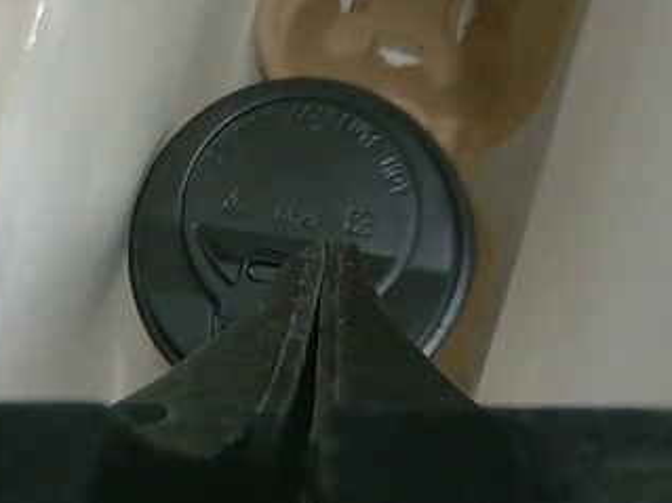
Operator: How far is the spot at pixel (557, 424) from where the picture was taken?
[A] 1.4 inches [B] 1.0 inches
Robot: [A] 1.4 inches
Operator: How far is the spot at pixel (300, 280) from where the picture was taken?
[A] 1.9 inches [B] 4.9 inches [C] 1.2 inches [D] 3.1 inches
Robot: [B] 4.9 inches
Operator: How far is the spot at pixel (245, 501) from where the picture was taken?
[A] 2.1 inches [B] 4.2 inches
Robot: [A] 2.1 inches
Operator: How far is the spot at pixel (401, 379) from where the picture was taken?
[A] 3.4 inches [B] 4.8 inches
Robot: [A] 3.4 inches
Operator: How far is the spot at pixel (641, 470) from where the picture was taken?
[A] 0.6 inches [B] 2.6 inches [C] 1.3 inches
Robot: [C] 1.3 inches
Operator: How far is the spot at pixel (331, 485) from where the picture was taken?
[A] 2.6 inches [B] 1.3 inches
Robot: [B] 1.3 inches
